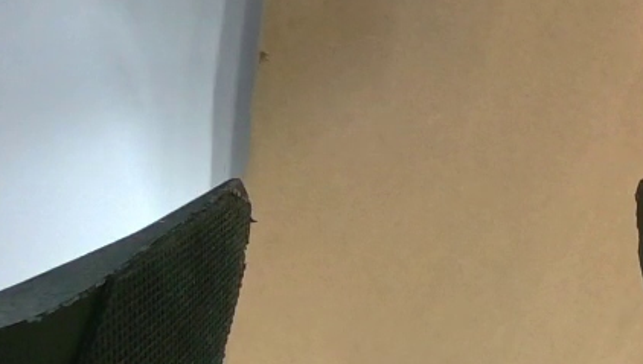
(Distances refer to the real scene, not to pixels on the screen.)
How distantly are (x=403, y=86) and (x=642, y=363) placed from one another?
0.243 metres

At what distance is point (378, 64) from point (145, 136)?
0.228 feet

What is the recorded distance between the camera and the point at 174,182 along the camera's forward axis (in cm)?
20.0

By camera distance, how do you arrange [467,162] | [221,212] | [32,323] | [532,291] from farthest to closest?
[532,291]
[467,162]
[221,212]
[32,323]

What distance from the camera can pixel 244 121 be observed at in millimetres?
198

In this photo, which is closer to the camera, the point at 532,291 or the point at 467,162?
the point at 467,162

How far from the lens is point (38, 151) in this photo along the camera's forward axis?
182 millimetres

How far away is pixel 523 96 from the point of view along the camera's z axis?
22.8 cm

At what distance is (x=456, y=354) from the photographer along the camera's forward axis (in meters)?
0.281

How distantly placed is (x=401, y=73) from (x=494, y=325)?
0.131 m

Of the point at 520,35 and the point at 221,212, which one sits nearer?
the point at 221,212

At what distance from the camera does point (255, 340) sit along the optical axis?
0.781ft

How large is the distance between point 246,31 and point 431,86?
63 mm

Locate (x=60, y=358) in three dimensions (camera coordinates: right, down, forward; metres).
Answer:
(-0.029, 0.020, 0.085)

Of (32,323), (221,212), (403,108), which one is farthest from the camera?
(403,108)

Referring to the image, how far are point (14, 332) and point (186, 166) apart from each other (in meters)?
0.123

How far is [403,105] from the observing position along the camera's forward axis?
0.694 ft

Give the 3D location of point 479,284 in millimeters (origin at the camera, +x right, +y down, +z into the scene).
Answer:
(64, 41, 265)

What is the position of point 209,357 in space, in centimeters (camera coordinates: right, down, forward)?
(-2.0, 3.2, 13.2)

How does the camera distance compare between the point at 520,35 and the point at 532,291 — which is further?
the point at 532,291

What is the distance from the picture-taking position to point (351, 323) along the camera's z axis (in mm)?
249

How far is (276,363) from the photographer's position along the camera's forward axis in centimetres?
24.7

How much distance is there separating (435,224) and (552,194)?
0.055 metres
